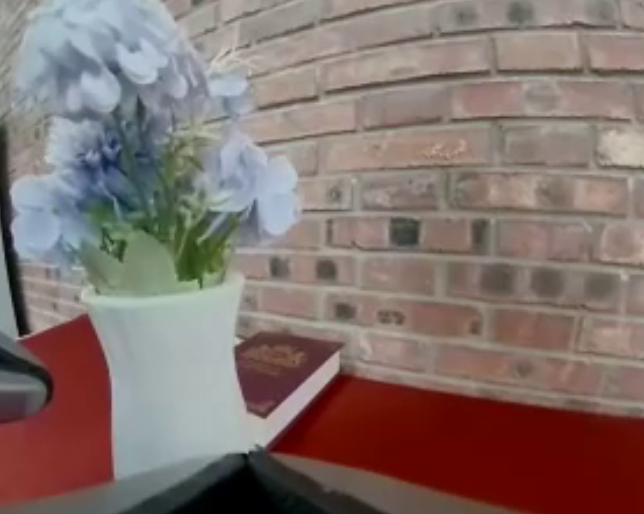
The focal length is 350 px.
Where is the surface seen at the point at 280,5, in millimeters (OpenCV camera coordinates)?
(-52, -413, 520)

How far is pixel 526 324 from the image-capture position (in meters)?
0.455

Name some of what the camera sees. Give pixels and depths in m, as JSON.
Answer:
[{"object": "vase", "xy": [173, 370], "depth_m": 0.140}]

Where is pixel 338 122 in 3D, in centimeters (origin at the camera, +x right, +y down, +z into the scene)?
(2.8, -19.9, 51.8)

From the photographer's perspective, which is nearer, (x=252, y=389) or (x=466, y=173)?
(x=252, y=389)

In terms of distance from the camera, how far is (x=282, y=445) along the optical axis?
0.375m

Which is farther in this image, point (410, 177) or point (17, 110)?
point (17, 110)

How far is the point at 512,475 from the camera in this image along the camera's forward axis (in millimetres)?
335

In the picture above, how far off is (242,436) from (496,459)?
1.117ft

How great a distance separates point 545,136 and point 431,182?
15.7 cm

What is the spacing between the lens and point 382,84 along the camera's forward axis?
0.486 m

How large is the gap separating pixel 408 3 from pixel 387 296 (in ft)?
1.373

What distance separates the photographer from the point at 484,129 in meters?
0.445

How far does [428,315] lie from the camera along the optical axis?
1.662 feet

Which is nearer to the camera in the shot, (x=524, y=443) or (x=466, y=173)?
(x=524, y=443)

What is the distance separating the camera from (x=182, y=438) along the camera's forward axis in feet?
0.481

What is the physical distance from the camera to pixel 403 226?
0.504 metres

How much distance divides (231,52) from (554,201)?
21.44 inches
